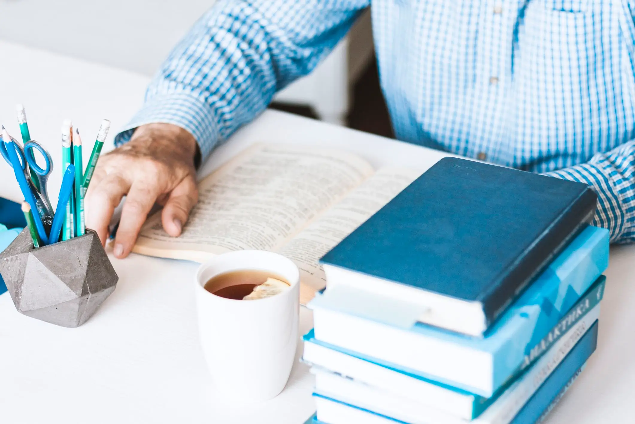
Q1. the depth at the blue pencil at (x=25, y=189)?
(A) 46.5 cm
(B) 25.6 cm
(C) 84.3 cm
A1. C

Q2. From the camera, how far is the teal book at (x=434, y=388)?
(A) 38.8 cm
(B) 70.2 cm
(C) 127.2 cm
A2. B

Q3. Checking: how far is the dark blue hardcover book at (x=462, y=241) from my camera right now?
(A) 73.0 cm
(B) 37.8 cm
A3. A

Q4. camera to the green pencil at (x=64, y=166) distance pls
(A) 43.8 cm
(B) 83.5 cm
(C) 23.0 cm
(D) 158.9 cm
A4. B

